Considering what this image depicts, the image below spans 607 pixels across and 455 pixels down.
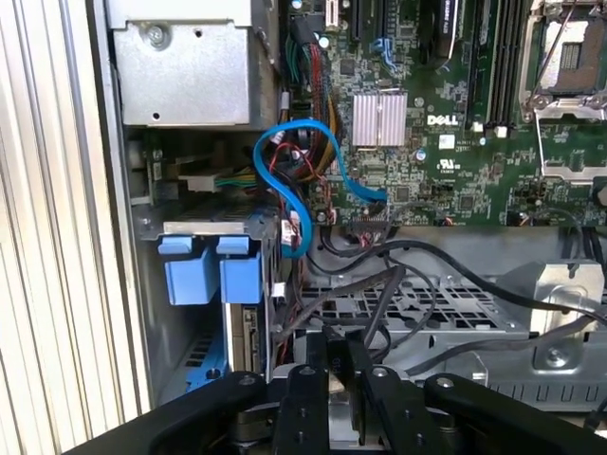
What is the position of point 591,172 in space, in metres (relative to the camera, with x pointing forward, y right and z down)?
(0.294, 0.229, -0.047)

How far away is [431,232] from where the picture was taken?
13.88 inches

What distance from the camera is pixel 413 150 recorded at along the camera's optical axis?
32.3 centimetres

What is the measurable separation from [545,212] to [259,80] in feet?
0.92

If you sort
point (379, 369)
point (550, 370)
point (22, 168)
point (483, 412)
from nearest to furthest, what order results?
point (483, 412), point (379, 369), point (22, 168), point (550, 370)

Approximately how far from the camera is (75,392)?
0.720ft

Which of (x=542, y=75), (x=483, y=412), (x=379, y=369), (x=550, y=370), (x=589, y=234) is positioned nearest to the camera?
(x=483, y=412)

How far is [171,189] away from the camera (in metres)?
0.21

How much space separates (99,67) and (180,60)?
1.54 inches

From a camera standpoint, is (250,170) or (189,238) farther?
(250,170)

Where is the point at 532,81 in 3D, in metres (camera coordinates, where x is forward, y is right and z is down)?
(0.307, 0.190, -0.125)

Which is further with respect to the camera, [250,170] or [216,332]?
[216,332]

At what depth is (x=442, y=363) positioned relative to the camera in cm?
27.2

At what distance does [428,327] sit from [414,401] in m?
0.20

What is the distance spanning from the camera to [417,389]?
101mm

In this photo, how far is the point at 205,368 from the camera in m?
0.27

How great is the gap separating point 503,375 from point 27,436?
0.33 meters

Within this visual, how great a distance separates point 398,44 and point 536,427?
297 millimetres

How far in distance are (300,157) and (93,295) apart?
16.5cm

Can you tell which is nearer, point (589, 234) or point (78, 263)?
point (78, 263)

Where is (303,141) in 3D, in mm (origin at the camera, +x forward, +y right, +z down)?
(290, 0, -70)

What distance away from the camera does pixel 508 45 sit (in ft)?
0.97

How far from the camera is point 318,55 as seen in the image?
0.795ft
